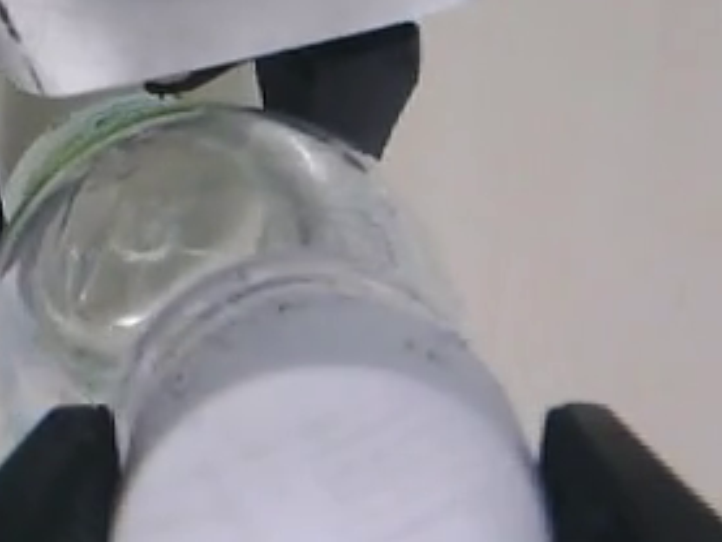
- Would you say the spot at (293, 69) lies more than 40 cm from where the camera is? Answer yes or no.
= no
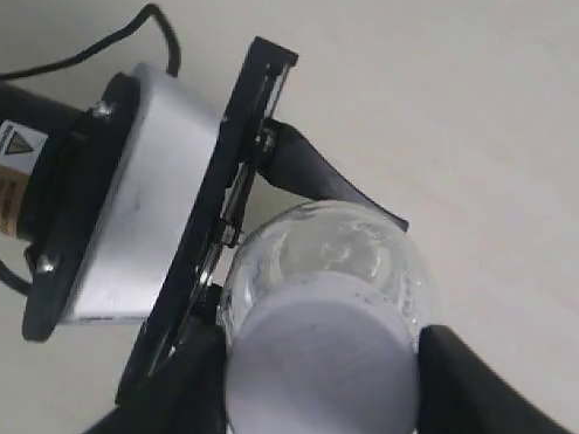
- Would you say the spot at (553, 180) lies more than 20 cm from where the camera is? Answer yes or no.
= yes
